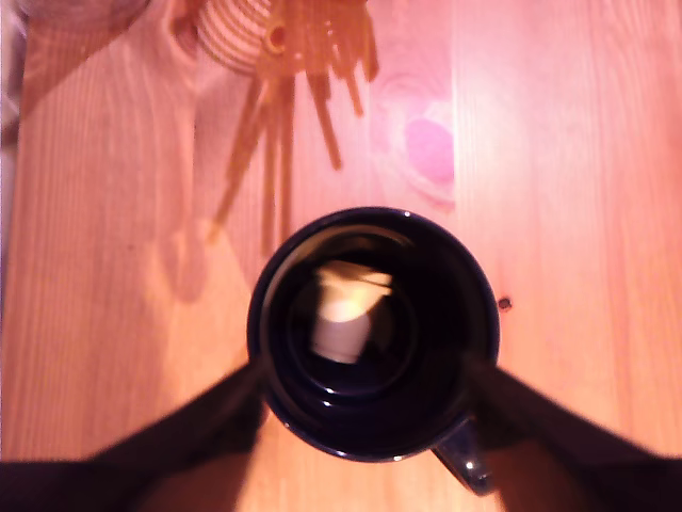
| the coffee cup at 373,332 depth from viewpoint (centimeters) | 22 |
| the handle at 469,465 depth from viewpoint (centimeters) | 17 |
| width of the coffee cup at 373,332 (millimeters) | 82 |
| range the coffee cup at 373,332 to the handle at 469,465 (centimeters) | 7 |
